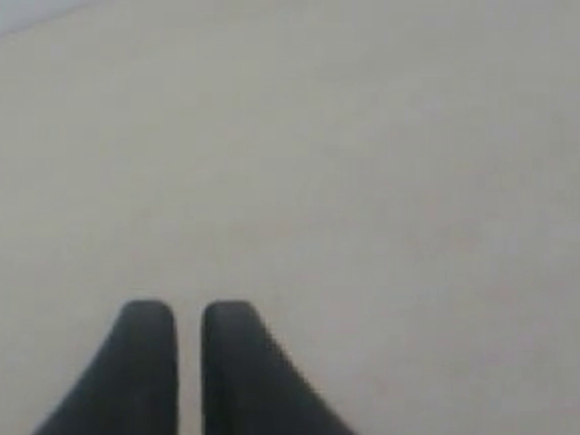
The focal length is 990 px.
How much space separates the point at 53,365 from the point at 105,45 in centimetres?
26.2

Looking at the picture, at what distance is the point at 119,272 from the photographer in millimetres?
408

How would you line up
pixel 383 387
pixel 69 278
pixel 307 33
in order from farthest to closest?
1. pixel 307 33
2. pixel 69 278
3. pixel 383 387

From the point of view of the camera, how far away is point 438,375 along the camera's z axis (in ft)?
1.052

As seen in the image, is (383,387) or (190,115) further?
(190,115)

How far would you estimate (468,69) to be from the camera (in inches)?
17.57

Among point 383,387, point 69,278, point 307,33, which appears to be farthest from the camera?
point 307,33

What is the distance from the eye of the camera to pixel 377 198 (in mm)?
396

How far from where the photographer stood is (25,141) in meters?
0.521

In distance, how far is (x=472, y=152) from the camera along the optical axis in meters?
0.401

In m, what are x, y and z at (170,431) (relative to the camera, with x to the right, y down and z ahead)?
(-0.011, 0.019, 0.090)

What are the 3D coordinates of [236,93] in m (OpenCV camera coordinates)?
(-0.026, -0.062, 0.492)

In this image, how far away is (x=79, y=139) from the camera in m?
0.506

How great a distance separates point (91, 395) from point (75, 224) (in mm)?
363

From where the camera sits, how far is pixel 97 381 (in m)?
0.094

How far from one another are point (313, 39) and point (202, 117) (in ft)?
0.247

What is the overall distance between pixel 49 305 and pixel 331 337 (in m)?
0.128

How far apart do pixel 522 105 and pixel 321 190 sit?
0.290 feet

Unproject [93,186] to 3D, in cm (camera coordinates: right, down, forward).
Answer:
(-9.3, -1.5, 46.5)

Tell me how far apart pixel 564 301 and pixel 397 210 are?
0.079 metres

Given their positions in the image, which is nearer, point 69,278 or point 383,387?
point 383,387

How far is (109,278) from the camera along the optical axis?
407mm

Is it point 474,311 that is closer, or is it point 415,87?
point 474,311
